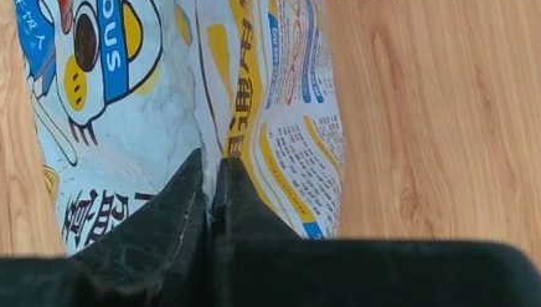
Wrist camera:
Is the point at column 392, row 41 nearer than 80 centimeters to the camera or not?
yes

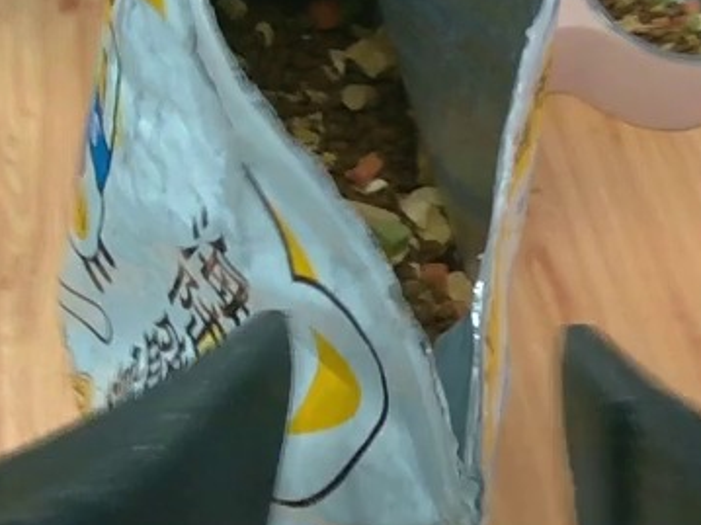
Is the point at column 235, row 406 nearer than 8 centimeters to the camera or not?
no

